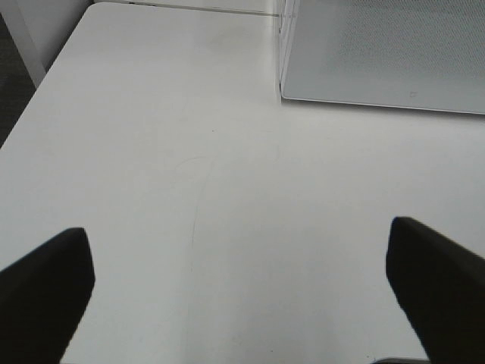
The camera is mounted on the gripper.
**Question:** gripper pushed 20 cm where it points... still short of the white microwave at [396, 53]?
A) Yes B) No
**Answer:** A

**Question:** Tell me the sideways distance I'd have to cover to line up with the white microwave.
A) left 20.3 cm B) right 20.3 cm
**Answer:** B

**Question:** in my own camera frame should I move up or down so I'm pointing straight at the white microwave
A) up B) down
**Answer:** A

